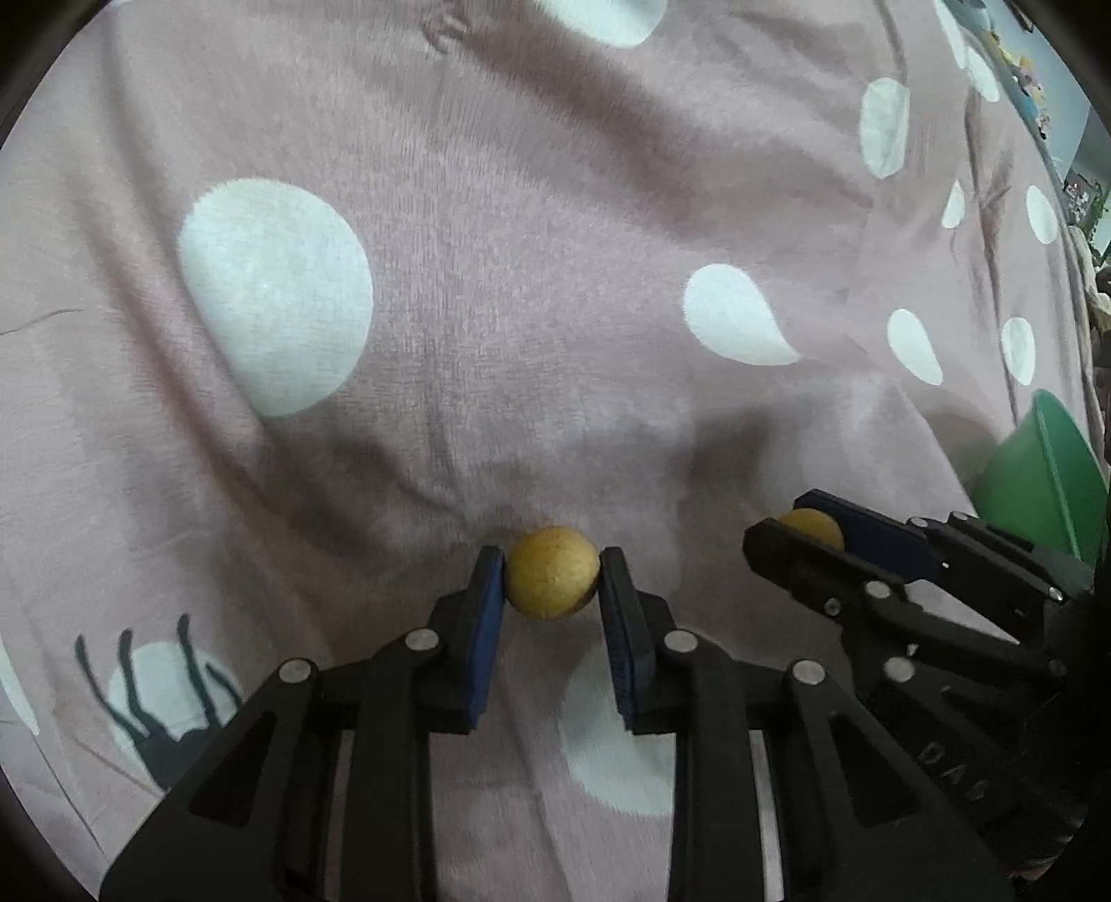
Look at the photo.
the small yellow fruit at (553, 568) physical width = 0.024 m
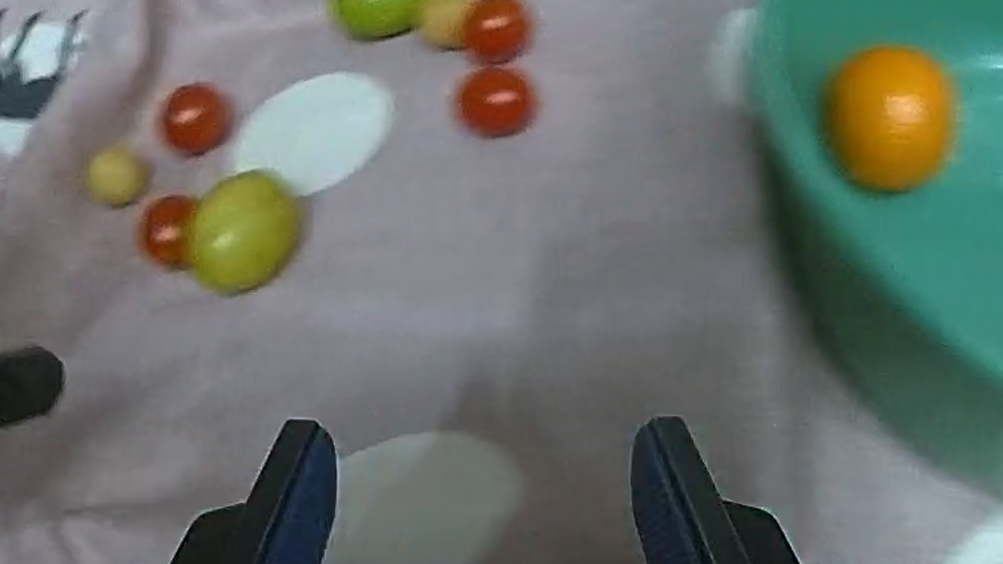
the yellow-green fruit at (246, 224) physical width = 0.044 m
